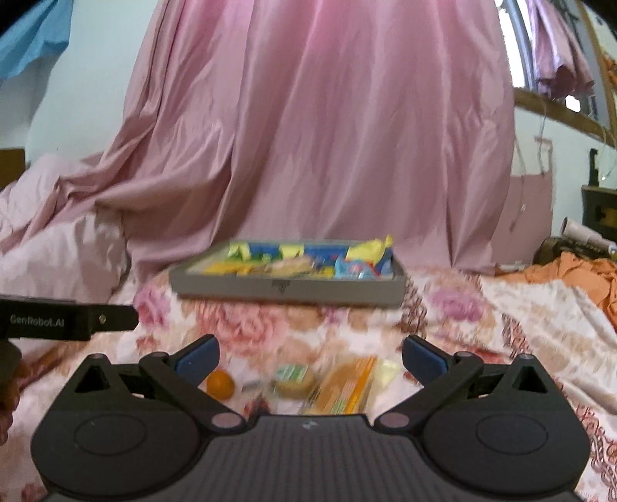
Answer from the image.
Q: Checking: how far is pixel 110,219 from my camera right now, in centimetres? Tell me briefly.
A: From where the picture was taken, pixel 110,219 is about 46.1 cm away.
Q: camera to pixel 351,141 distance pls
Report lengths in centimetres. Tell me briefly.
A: Seen from the camera, pixel 351,141 lies at a depth of 60.2 cm.
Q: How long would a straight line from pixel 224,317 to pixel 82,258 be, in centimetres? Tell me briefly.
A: The distance of pixel 224,317 from pixel 82,258 is about 27.2 cm.
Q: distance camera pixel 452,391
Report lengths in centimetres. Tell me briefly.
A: From where the picture was taken, pixel 452,391 is about 6.4 cm away.
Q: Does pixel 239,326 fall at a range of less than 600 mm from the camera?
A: yes
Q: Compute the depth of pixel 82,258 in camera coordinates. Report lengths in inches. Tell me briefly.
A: The range from the camera to pixel 82,258 is 14.4 in.
